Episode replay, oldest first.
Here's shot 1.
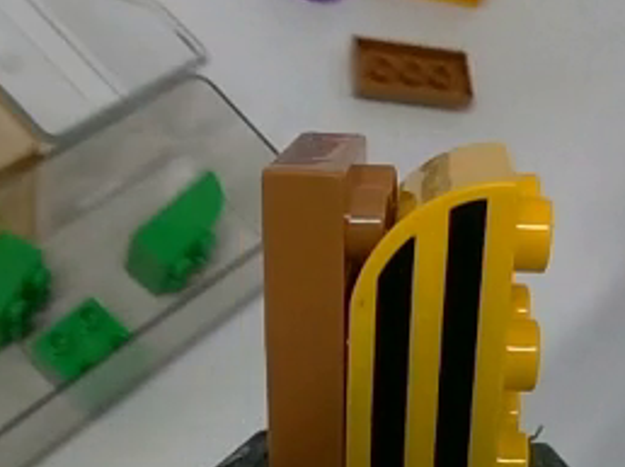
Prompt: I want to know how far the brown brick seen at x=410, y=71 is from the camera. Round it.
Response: 20 inches

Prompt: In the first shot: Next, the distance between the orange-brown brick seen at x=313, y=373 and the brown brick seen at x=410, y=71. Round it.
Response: 16 inches

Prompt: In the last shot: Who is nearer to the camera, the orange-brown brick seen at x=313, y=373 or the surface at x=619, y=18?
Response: the orange-brown brick seen at x=313, y=373

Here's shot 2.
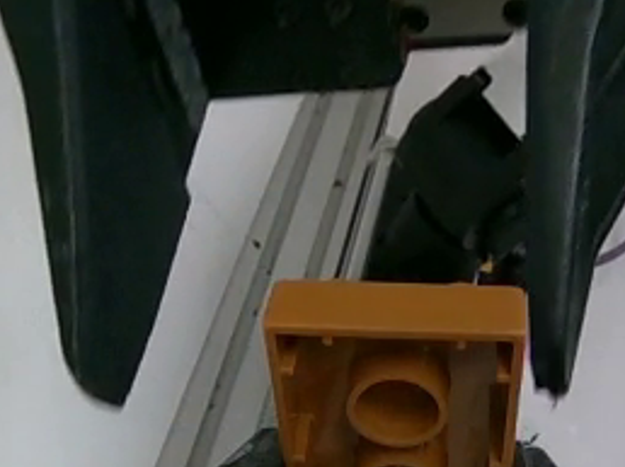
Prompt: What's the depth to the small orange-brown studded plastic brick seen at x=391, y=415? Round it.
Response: 5 inches

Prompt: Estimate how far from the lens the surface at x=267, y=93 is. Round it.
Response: 8 inches

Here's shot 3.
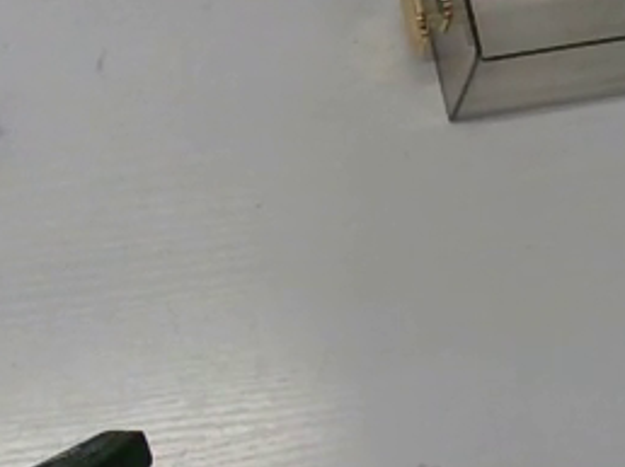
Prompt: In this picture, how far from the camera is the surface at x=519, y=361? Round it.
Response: 15 inches

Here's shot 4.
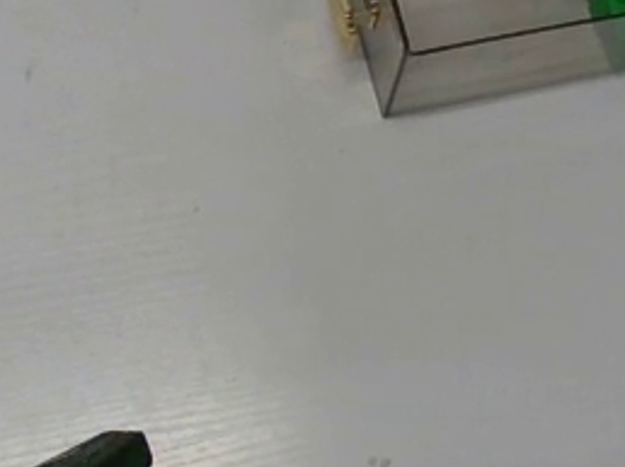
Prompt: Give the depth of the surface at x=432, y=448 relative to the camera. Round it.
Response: 15 inches

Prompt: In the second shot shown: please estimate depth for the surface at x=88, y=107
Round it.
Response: 6 inches

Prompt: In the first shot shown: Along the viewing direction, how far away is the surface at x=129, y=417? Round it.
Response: 15 inches

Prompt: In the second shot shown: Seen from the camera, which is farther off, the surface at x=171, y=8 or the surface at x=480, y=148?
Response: the surface at x=480, y=148

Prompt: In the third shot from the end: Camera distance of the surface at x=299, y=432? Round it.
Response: 5 inches

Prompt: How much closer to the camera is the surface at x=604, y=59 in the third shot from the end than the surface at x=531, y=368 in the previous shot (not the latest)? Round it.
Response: 10 inches

